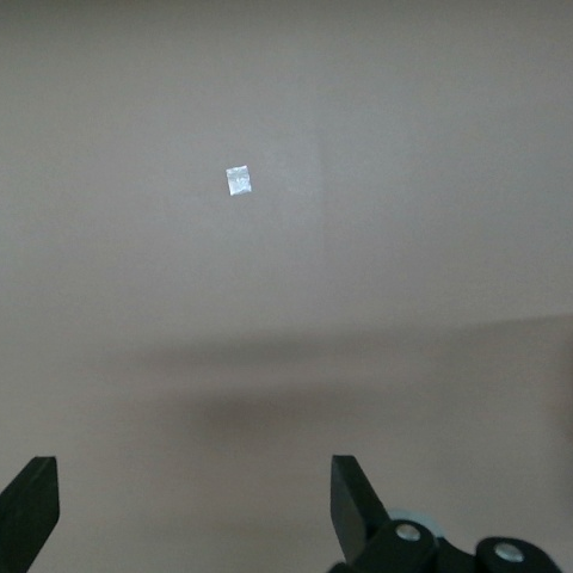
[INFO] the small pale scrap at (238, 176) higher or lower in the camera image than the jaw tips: higher
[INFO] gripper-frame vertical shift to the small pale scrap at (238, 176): up: 16 centimeters
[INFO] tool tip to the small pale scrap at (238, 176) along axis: 35 centimeters
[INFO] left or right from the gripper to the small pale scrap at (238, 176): right
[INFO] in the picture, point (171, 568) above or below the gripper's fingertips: below
